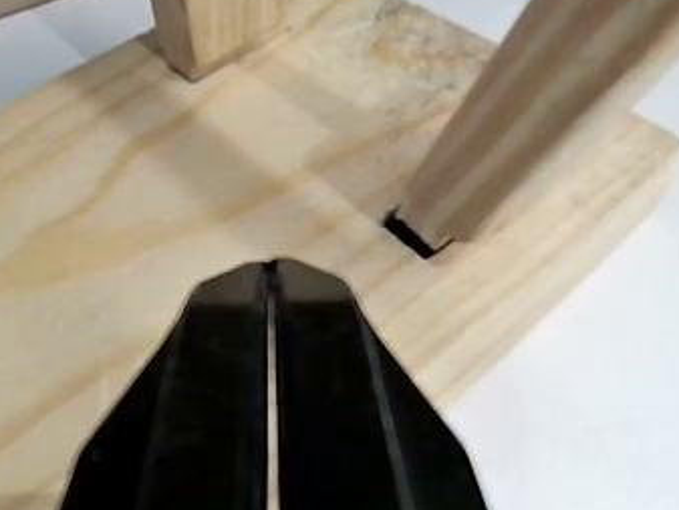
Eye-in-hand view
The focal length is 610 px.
1. Need the closer of the spot at x=27, y=412 and the spot at x=395, y=121 to the camera.
the spot at x=27, y=412
2. What's the distance to the spot at x=138, y=285 from the camera position?
roughly 13.2 cm
3. Of the spot at x=154, y=73 and the spot at x=77, y=277, which is a longer way from the camera?
the spot at x=154, y=73
